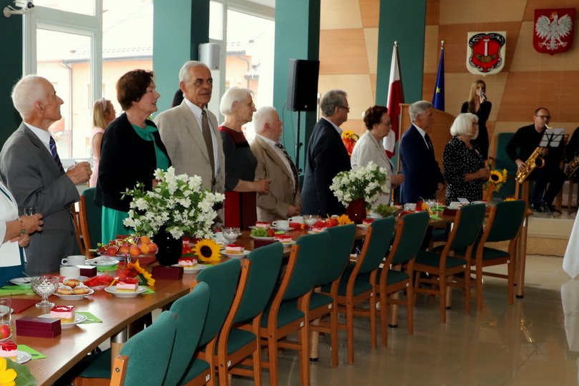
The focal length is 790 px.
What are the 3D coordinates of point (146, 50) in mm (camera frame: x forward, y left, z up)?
(11181, 2020, 2009)

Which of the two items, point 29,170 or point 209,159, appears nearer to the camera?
point 29,170

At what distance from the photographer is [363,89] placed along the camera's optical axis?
14.6 meters

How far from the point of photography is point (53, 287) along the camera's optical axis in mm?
3043

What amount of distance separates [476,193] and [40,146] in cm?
507

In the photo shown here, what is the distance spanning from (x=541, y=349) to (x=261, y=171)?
2464 mm

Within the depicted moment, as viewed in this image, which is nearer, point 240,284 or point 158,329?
point 158,329

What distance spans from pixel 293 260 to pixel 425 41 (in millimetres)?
10545

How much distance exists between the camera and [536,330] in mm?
6509

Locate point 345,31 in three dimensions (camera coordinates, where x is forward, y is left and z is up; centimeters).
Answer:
(1476, -98, 292)

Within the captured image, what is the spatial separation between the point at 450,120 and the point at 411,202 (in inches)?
227

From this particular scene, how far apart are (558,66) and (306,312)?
1030 centimetres

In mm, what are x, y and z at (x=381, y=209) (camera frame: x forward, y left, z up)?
(6386, -722, -136)

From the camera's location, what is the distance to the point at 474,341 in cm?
606

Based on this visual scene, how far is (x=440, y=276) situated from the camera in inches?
264

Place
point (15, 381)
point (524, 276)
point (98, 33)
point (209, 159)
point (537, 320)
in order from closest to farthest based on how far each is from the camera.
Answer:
point (15, 381) < point (209, 159) < point (537, 320) < point (524, 276) < point (98, 33)

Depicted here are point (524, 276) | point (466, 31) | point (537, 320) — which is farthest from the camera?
point (466, 31)

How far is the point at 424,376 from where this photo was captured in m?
5.13

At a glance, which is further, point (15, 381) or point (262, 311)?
point (262, 311)

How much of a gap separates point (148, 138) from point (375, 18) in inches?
405

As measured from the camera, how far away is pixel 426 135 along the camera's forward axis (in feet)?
25.4

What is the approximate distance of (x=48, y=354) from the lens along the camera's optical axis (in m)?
2.39

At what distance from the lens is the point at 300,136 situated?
12597 millimetres
